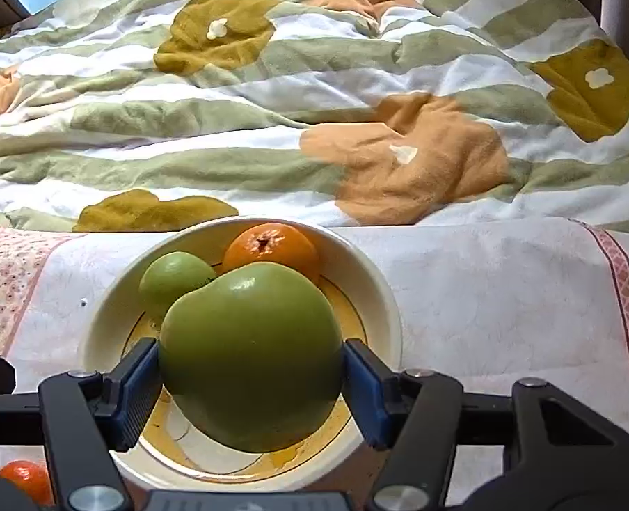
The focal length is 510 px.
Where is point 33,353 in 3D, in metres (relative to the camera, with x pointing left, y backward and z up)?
(0.209, -0.347, -0.077)

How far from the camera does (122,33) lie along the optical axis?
3.326 ft

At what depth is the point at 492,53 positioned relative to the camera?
758mm

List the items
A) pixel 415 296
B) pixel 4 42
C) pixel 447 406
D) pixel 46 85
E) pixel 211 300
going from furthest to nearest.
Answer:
pixel 4 42
pixel 46 85
pixel 415 296
pixel 211 300
pixel 447 406

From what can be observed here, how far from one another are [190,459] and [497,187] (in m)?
0.516

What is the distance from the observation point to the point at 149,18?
3.307 feet

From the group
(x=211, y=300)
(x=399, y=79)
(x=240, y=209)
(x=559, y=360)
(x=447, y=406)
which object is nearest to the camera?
(x=447, y=406)

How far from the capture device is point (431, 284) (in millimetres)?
351

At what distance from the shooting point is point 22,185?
2.603 feet

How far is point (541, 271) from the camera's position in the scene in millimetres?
344

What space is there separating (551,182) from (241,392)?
0.620 m

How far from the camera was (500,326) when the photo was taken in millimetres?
323

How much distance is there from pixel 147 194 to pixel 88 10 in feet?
2.397

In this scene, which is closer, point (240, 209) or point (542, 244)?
point (542, 244)

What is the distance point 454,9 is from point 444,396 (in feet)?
3.381

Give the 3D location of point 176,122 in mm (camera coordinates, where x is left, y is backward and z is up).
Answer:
(222, -802, 216)

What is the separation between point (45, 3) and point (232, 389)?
1752mm

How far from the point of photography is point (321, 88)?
780mm

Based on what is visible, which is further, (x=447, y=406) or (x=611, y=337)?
(x=611, y=337)

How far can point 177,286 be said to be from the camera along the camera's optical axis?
310 mm

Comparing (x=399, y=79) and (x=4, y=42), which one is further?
(x=4, y=42)

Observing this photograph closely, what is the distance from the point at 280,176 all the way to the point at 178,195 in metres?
0.146

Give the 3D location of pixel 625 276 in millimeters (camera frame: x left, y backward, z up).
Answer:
(-223, -323, -17)
